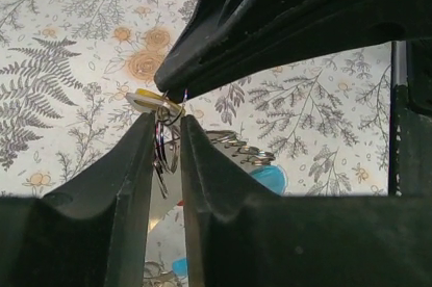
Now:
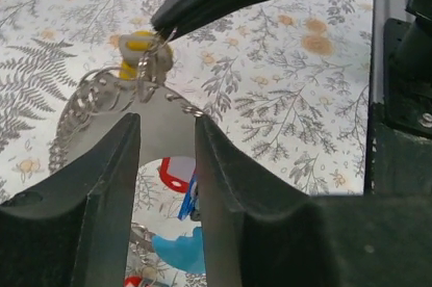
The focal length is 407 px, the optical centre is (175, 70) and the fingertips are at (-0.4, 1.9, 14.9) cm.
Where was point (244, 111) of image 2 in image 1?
[258, 104]
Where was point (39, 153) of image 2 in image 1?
[48, 164]
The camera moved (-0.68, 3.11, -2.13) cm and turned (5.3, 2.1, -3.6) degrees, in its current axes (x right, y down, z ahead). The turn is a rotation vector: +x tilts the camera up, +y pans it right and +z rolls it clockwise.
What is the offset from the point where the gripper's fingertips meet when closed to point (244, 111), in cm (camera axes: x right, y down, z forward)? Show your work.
In image 1: (258, 104)
Lens distortion: small
Without the rotation = (258, 104) rotated by (-5.3, -2.1, 3.6) degrees = (240, 147)
Parallax in y = 147 - 111 = 36 px
Pixels from centre = 147 - 70 = 77 px
Depth = (focal length × move down - pixels from centre × move ahead) / parallax = (407 × 3.11 - 77 × (-2.13)) / 36 = (1265.77 - (-164.01)) / 36 = 1429.78 / 36 = 39.7 cm
Right of the camera = (x - centre x) × depth / focal length = (244 - 175) × 39.7 / 407 = 6.7 cm
Down from the camera = (y - centre y) × depth / focal length = (111 - 70) × 39.7 / 407 = 4.0 cm
From the fingertips = (right, down, depth) - fingertips = (6.7, 4.0, 39.7) - (-0.4, 1.9, 14.9) = (7.1, 2.1, 24.8) cm
Is that point where the fingertips would close? no
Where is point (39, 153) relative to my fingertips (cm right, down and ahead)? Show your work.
In image 1: (48, 164)
Lens distortion: small
Without the rotation = (48, 164) rotated by (-5.3, -2.1, 3.6) degrees = (21, 197)
Parallax in y = 197 - 153 = 44 px
Pixels from centre = 197 - 70 = 127 px
Depth = (focal length × move down - pixels from centre × move ahead) / parallax = (407 × 3.11 - 127 × (-2.13)) / 44 = (1265.77 - (-270.51)) / 44 = 1536.28 / 44 = 34.9 cm
Right of the camera = (x - centre x) × depth / focal length = (39 - 175) × 34.9 / 407 = -11.7 cm
Down from the camera = (y - centre y) × depth / focal length = (153 - 70) × 34.9 / 407 = 7.1 cm
From the fingertips = (right, down, depth) - fingertips = (-11.7, 7.1, 34.9) - (-0.4, 1.9, 14.9) = (-11.3, 5.2, 20.0) cm
Is that point where the fingertips would close? no
